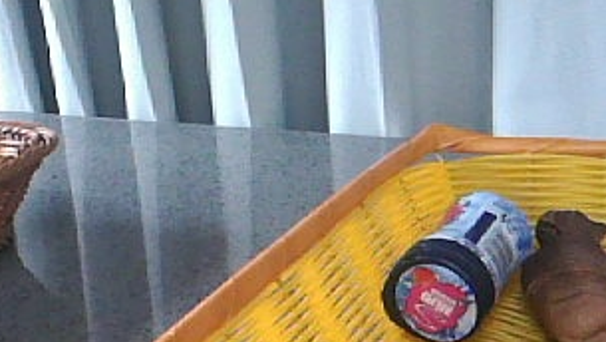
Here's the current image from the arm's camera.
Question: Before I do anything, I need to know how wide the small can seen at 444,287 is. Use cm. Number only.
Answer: 4.2

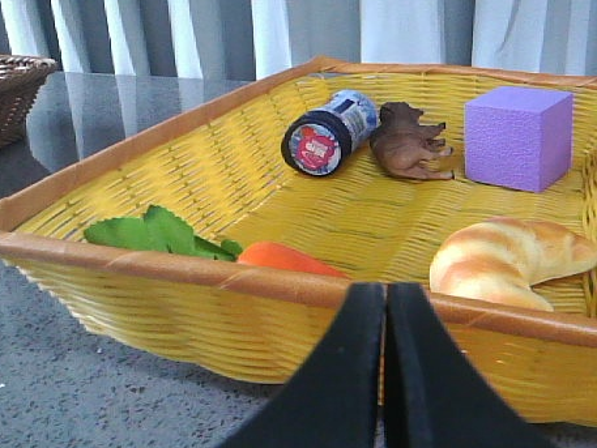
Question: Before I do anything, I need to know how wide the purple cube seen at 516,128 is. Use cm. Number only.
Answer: 8.0

